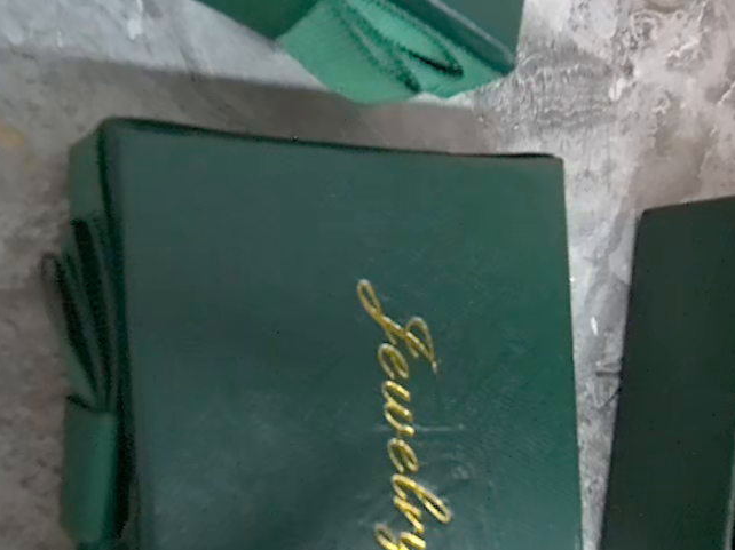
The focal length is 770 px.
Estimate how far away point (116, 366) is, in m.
0.097
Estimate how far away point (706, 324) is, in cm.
16.8
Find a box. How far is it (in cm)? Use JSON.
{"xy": [315, 305], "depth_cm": 11.2}
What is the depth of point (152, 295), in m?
0.098
